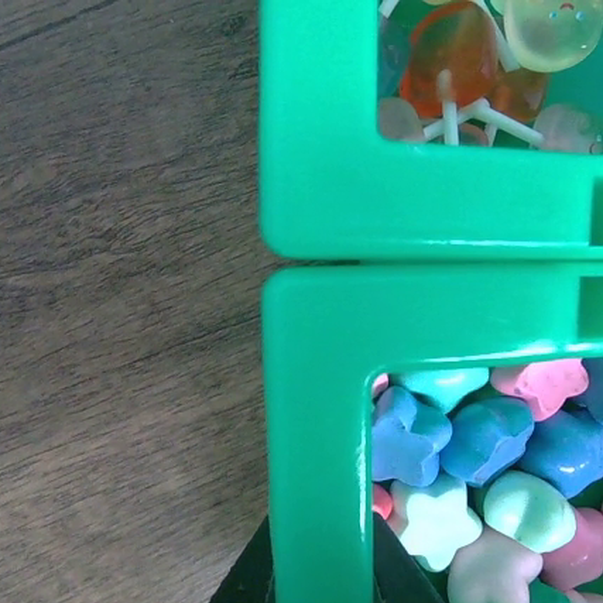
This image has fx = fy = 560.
left/right + up/down from the gripper's centerline to the green tray at 341,325

right by 0cm / up by 5cm

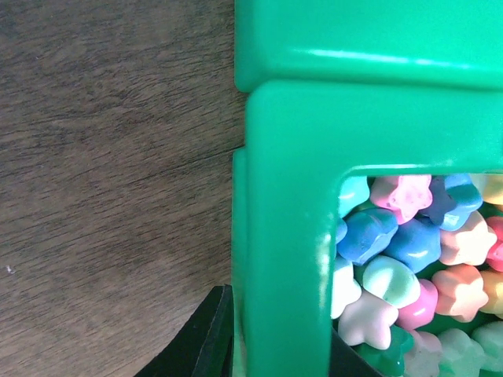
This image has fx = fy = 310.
left/right + up/down from the gripper's centerline to the glossy green plastic bin at 365,88

right by 2cm / up by 7cm

